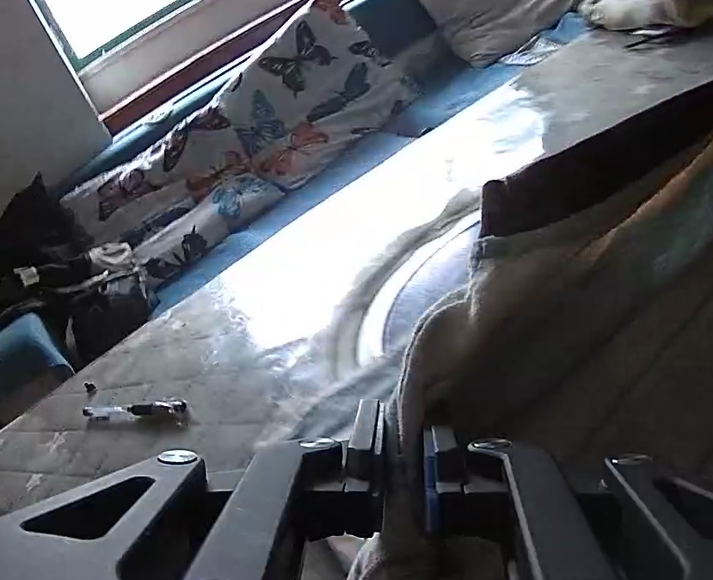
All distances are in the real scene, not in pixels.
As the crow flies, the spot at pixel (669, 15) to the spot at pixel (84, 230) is 1.720 meters.
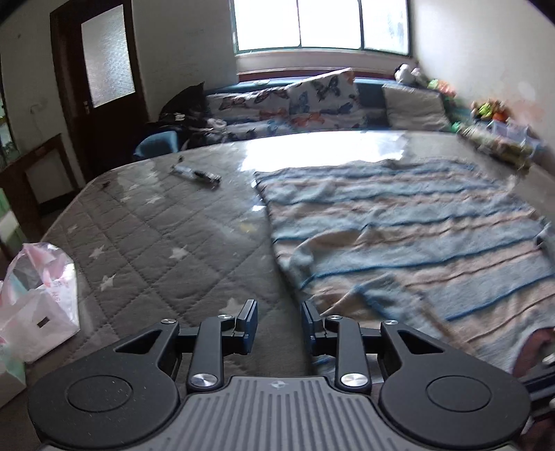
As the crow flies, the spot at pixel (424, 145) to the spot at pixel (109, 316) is 0.628 meters.
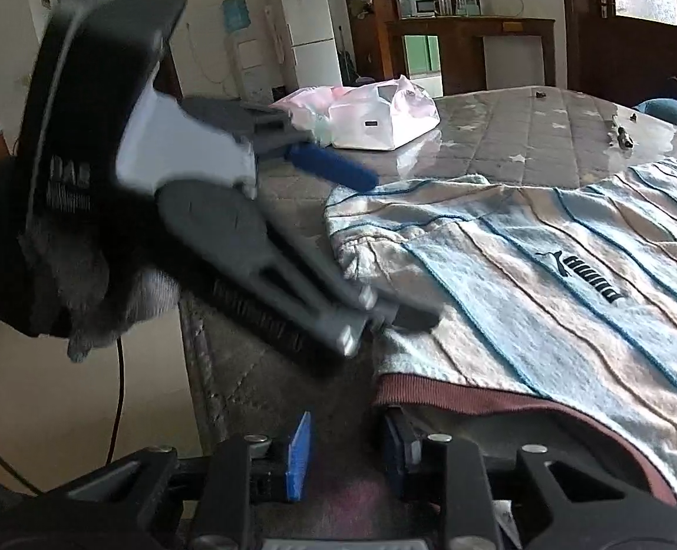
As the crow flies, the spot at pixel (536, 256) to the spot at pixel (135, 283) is 0.223 meters.
